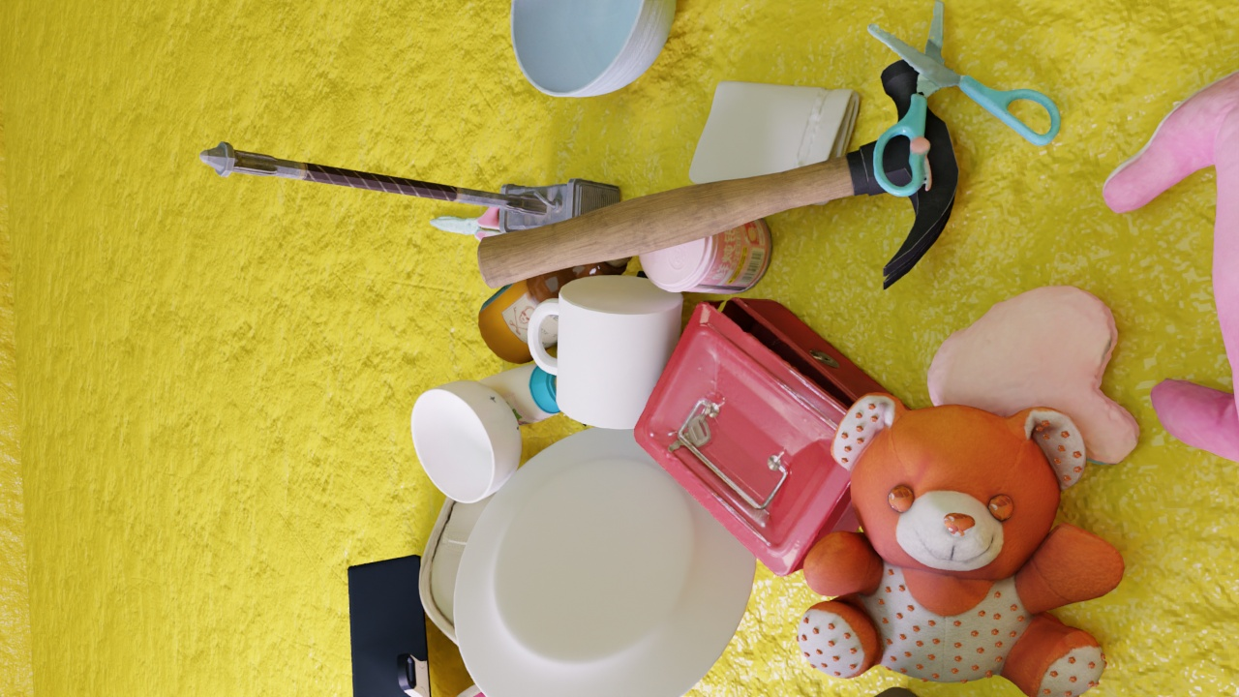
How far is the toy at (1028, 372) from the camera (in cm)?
49.4
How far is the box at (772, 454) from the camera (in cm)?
59.4
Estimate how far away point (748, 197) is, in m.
0.55
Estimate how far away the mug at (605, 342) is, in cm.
67.5
